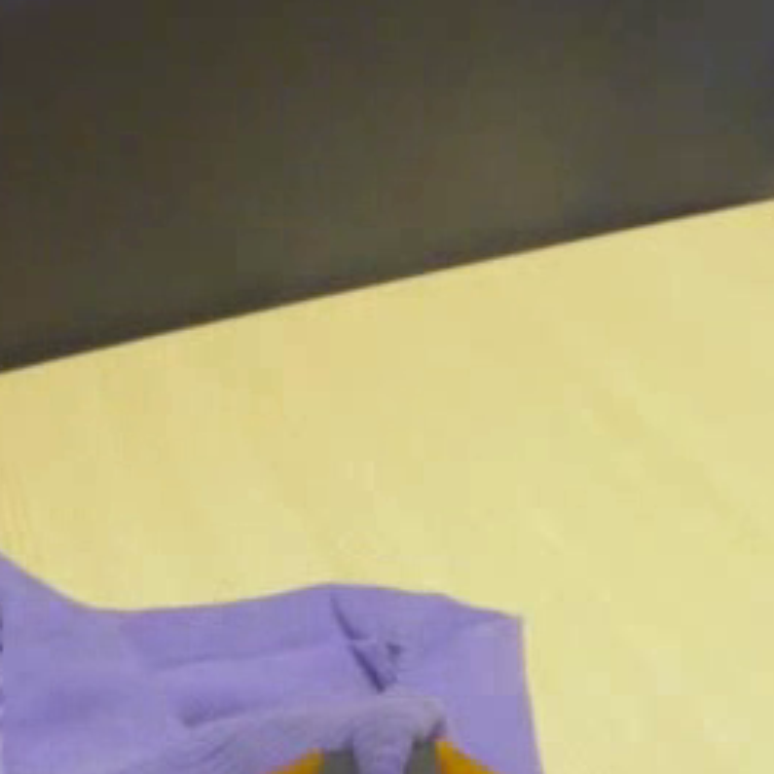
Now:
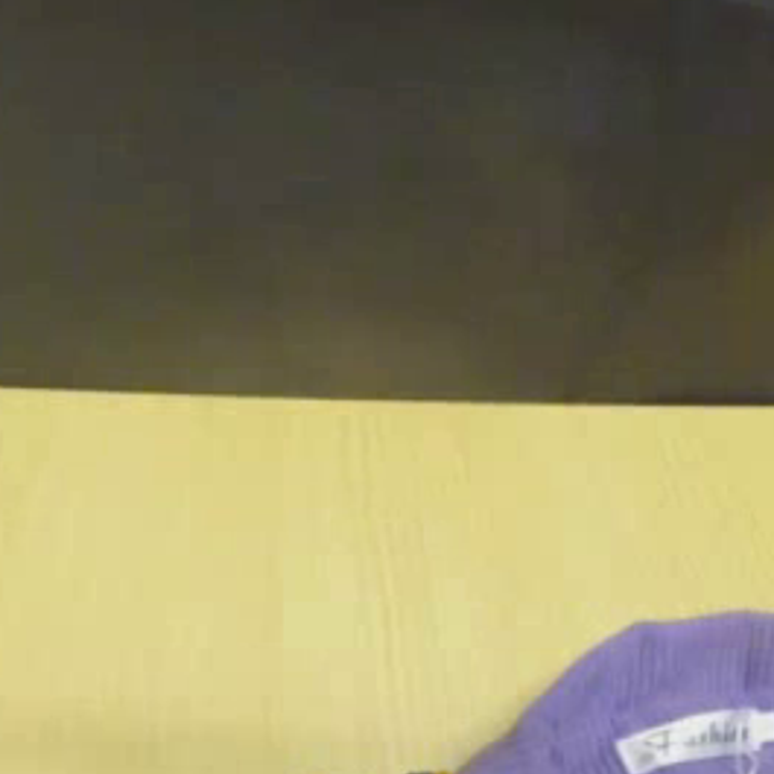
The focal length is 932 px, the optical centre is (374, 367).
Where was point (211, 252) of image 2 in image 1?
out of view
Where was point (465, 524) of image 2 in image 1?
out of view
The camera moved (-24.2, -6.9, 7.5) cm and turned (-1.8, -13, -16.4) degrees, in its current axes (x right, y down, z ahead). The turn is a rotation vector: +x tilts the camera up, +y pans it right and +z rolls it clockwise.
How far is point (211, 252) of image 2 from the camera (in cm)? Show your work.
Match in image 1: out of view, so can't triangulate
Estimated depth ≈ 34.7 cm
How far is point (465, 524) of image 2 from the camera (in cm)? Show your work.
Match in image 1: out of view, so can't triangulate
Estimated depth ≈ 33.7 cm
